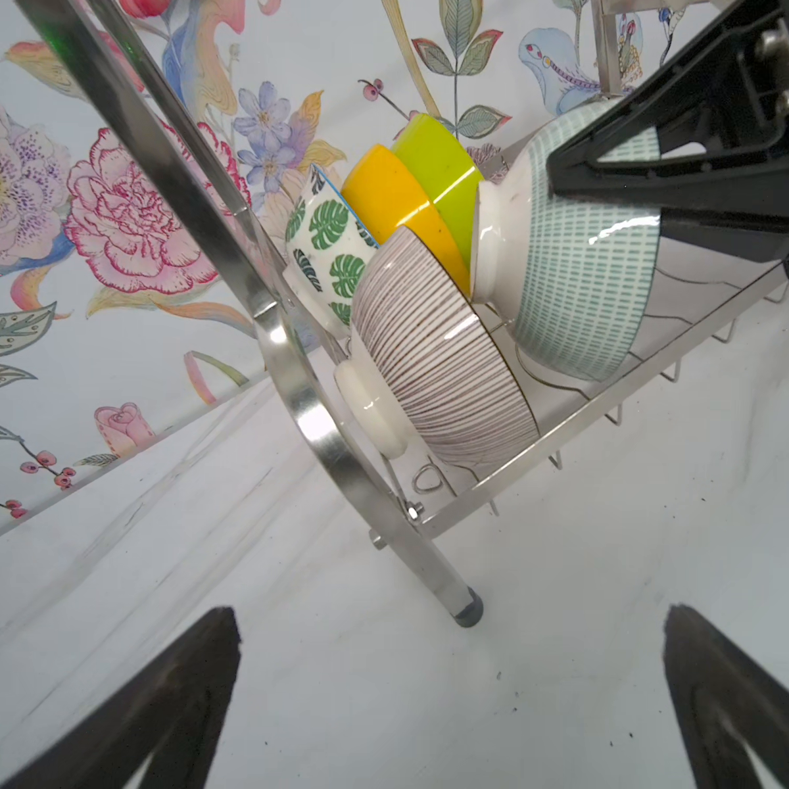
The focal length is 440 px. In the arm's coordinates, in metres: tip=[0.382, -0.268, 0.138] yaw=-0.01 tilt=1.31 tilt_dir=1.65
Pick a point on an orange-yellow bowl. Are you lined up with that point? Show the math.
Orange-yellow bowl: at (393, 198)
Spot straight below the gripper: (559, 761)
Gap right in the image ≈ -0.026 m
Gap up in the image ≈ 0.220 m
Image right, in the arm's axes = (cos(yaw), sin(yaw)) = (cos(-0.01), sin(-0.01)) = (1.000, -0.010)
Image up, in the arm's axes = (-sin(yaw), cos(yaw)) = (0.010, 1.000)
Move = gap right × image right + gap up × image up = -0.026 × (1.000, -0.010) + 0.220 × (0.010, 1.000) = (-0.024, 0.220) m
Target = tip + move = (0.382, -0.268) + (-0.024, 0.220) = (0.358, -0.048) m
Distance to move = √((-0.024)² + 0.220²) = 0.221 m
Lined up (within 0.02 m)? 0.221 ≥ 0.02, so no
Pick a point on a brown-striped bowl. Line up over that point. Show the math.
Brown-striped bowl: at (436, 363)
Spot straight below the gripper: (559, 761)
Gap right in the image ≈ -0.004 m
Gap up in the image ≈ 0.088 m
Image right, in the arm's axes = (cos(yaw), sin(yaw)) = (cos(-0.01), sin(-0.01)) = (1.000, -0.010)
Image up, in the arm's axes = (-sin(yaw), cos(yaw)) = (0.010, 1.000)
Move = gap right × image right + gap up × image up = -0.004 × (1.000, -0.010) + 0.088 × (0.010, 1.000) = (-0.003, 0.088) m
Target = tip + move = (0.382, -0.268) + (-0.003, 0.088) = (0.379, -0.180) m
Distance to move = √((-0.003)² + 0.088²) = 0.088 m
Lined up to begin with (within 0.02 m)? 0.088 ≥ 0.02, so no
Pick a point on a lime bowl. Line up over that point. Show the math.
Lime bowl: at (442, 162)
Spot straight below the gripper: (559, 761)
Gap right in the image ≈ 0.006 m, after correcting for the viewing angle (in raw pixels, the point is left of the landing spot)
Gap up in the image ≈ 0.234 m
Image right, in the arm's axes = (cos(yaw), sin(yaw)) = (cos(-0.01), sin(-0.01)) = (1.000, -0.010)
Image up, in the arm's axes = (-sin(yaw), cos(yaw)) = (0.010, 1.000)
Move = gap right × image right + gap up × image up = 0.006 × (1.000, -0.010) + 0.234 × (0.010, 1.000) = (0.008, 0.234) m
Target = tip + move = (0.382, -0.268) + (0.008, 0.234) = (0.390, -0.034) m
Distance to move = √(0.008² + 0.234²) = 0.234 m
Lined up to begin with (within 0.02 m)? 0.234 ≥ 0.02, so no
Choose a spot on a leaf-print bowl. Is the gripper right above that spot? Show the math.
Leaf-print bowl: at (327, 251)
Spot straight below the gripper: (559, 761)
Gap right in the image ≈ -0.066 m
Gap up in the image ≈ 0.194 m
Image right, in the arm's axes = (cos(yaw), sin(yaw)) = (cos(-0.01), sin(-0.01)) = (1.000, -0.010)
Image up, in the arm's axes = (-sin(yaw), cos(yaw)) = (0.010, 1.000)
Move = gap right × image right + gap up × image up = -0.066 × (1.000, -0.010) + 0.194 × (0.010, 1.000) = (-0.064, 0.195) m
Target = tip + move = (0.382, -0.268) + (-0.064, 0.195) = (0.318, -0.073) m
Distance to move = √((-0.064)² + 0.195²) = 0.205 m
Lined up (within 0.02 m)? 0.205 ≥ 0.02, so no
